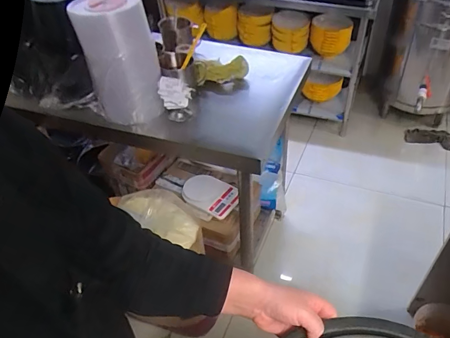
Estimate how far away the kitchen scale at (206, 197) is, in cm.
141.6
